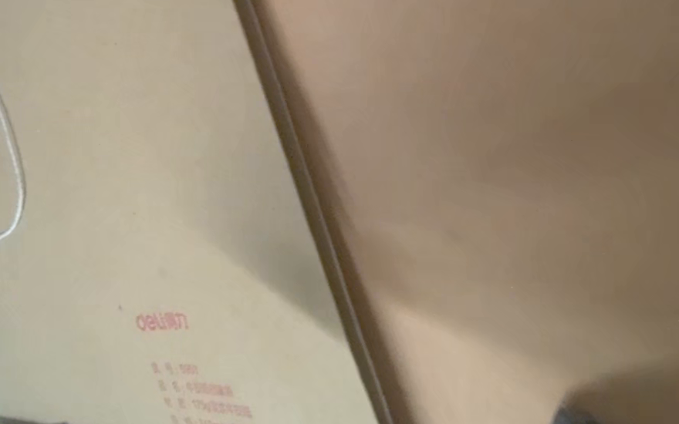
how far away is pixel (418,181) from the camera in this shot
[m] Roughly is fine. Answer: 0.10
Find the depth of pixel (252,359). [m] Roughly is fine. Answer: 0.14
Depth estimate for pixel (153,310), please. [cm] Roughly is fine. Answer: 15
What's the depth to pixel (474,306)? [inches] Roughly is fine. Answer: 4
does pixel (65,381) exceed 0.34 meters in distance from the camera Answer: no
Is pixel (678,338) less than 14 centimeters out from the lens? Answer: yes
